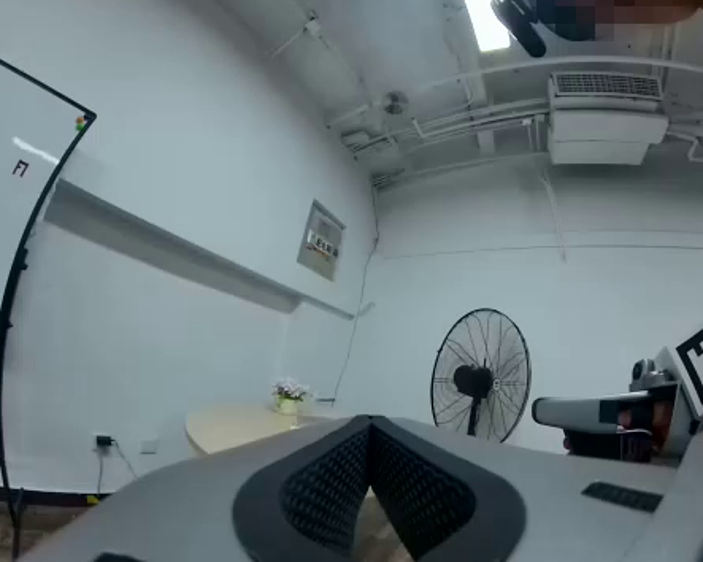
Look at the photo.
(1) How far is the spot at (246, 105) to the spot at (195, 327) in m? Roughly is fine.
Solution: ~1.5m
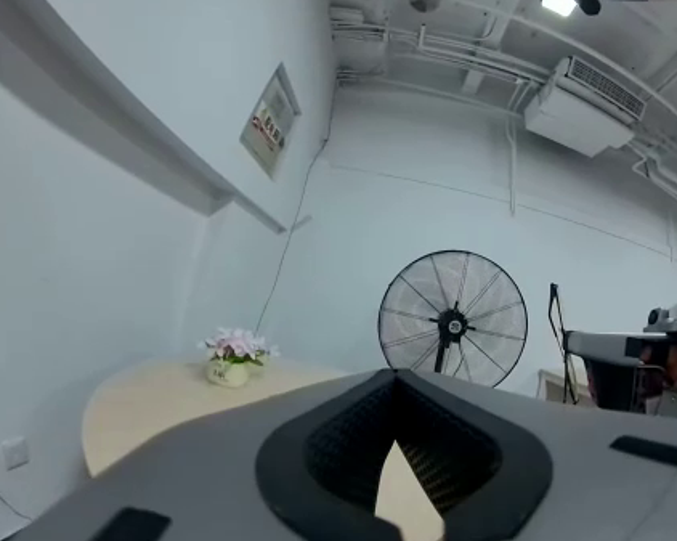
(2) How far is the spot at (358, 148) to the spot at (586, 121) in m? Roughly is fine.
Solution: ~2.1m
